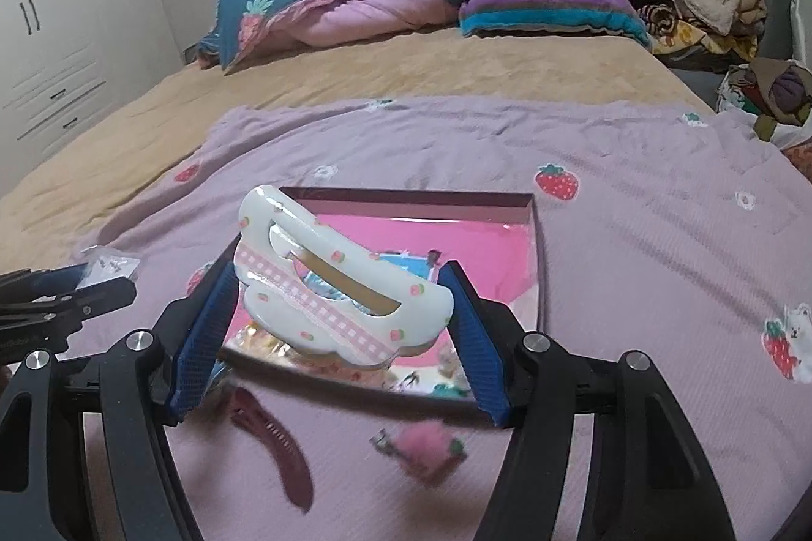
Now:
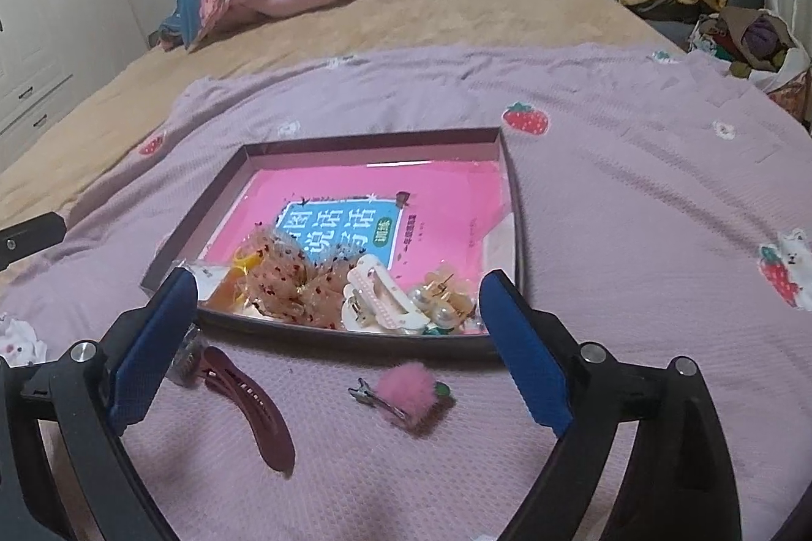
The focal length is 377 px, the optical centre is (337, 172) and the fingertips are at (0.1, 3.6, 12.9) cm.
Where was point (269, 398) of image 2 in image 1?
[293, 439]
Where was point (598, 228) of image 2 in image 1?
[615, 298]
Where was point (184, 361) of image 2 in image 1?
[212, 399]
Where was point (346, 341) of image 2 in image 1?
[369, 394]
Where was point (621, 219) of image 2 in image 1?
[638, 290]
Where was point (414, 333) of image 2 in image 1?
[436, 392]
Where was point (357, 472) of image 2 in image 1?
[371, 512]
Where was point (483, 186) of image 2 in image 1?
[512, 250]
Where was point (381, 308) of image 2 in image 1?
[406, 365]
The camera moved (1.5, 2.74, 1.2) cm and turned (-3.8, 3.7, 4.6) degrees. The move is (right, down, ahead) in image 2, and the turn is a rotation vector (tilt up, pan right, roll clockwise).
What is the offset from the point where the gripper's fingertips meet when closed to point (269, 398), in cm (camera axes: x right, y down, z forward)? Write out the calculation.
Match in image 1: (293, 439)
Lens distortion: too large to triangulate
Estimated depth ≈ 22.2 cm
Right of the camera ≈ -4.7 cm
Down from the camera ≈ 15.5 cm
From the fingertips = (right, down, depth) - fingertips = (-4.7, 15.5, 22.2) - (0.1, 3.6, 12.9) = (-4.8, 11.9, 9.3) cm
Between the fingers? no
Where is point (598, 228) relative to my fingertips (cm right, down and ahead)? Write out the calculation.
Match in image 1: (615, 298)
Lens distortion: too large to triangulate
Estimated depth ≈ 25.5 cm
Right of the camera ≈ 21.6 cm
Down from the camera ≈ 4.7 cm
From the fingertips = (right, down, depth) - fingertips = (21.6, 4.7, 25.5) - (0.1, 3.6, 12.9) = (21.5, 1.1, 12.6) cm
Between the fingers? no
